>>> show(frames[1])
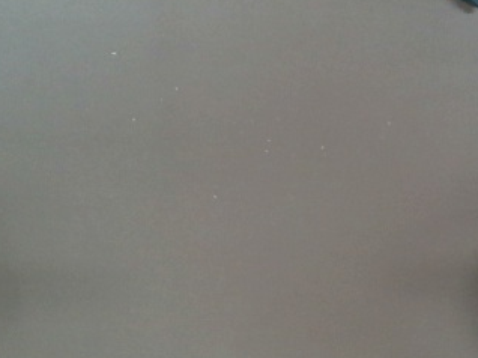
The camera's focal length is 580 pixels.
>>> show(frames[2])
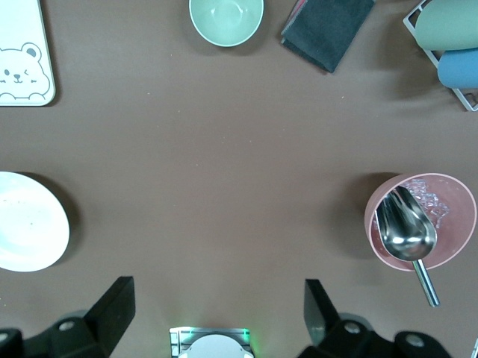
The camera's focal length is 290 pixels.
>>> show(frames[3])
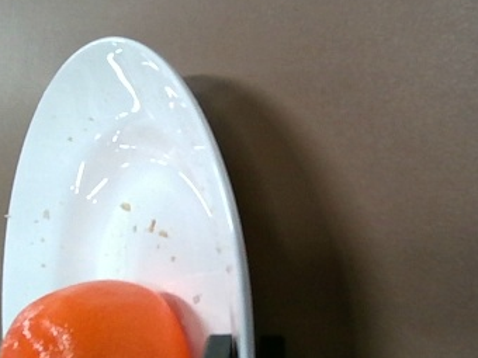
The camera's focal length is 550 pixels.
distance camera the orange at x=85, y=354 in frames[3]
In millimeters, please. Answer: The depth is 180 millimetres.
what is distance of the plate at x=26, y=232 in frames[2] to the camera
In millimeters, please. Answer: Its depth is about 622 millimetres.
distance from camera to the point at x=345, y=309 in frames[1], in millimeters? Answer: 608 millimetres, roughly.
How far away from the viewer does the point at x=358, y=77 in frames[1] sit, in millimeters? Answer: Around 555 millimetres.
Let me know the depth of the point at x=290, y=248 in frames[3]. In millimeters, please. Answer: Roughly 178 millimetres from the viewpoint.
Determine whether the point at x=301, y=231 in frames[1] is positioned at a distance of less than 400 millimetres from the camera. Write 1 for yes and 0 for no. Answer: 0
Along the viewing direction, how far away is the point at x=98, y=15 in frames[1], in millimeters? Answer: The depth is 571 millimetres.
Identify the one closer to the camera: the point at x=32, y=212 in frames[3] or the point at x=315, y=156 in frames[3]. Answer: That's the point at x=315, y=156 in frames[3].
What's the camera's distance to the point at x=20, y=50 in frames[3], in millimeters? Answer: It's about 430 millimetres away.
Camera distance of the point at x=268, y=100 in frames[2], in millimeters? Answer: 557 millimetres.
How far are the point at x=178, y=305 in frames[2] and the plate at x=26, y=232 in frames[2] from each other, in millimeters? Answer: ~374 millimetres
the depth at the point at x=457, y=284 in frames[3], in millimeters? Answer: Approximately 130 millimetres.
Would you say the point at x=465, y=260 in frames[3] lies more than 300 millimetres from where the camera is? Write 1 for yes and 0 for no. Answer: 0
